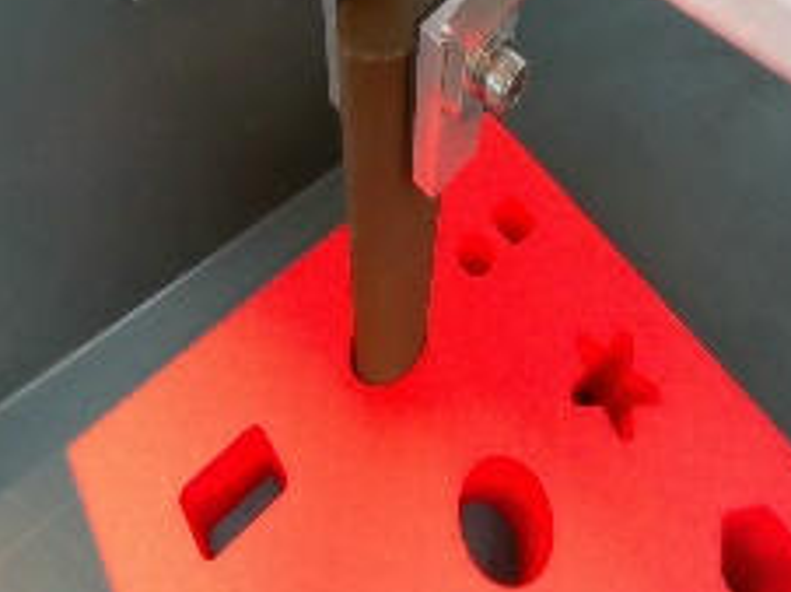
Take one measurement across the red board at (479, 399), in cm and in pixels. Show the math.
True size ≈ 25.3 cm
Edges: (127, 399), (747, 399)
Apparent size = 747 − 127 = 620 px
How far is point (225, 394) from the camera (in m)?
0.219
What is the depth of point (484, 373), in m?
0.227
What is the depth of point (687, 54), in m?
0.286
